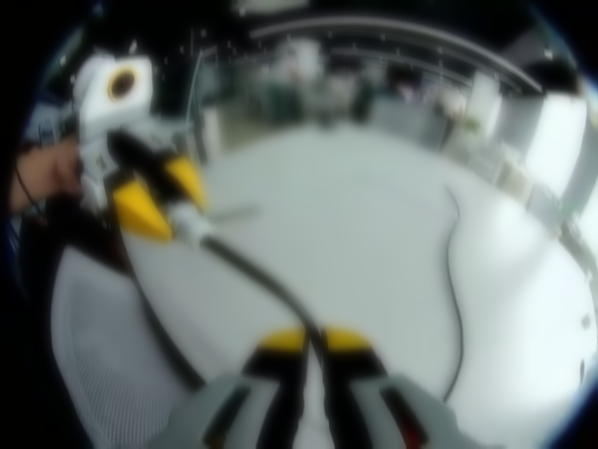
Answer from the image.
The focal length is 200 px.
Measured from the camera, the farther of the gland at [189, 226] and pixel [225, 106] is pixel [225, 106].
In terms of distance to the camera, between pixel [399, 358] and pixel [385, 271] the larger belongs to pixel [385, 271].
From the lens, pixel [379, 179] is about 52.4 centimetres away.
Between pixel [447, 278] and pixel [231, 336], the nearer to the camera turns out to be pixel [231, 336].
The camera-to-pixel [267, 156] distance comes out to 60.4 centimetres.
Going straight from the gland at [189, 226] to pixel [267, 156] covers 56.8 centimetres.
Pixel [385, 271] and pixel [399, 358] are 14.5 centimetres apart.
